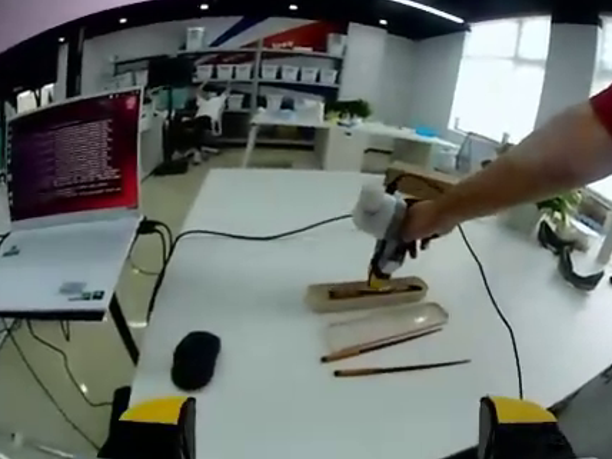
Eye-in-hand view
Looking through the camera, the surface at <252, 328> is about 45.8 cm away.
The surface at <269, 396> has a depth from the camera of 34.6 cm.
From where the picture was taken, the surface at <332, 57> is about 527.7 cm away.
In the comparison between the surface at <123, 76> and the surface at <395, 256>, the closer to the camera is the surface at <395, 256>.
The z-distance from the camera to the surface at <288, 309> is 50.4 cm.
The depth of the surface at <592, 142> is 20.9 cm.
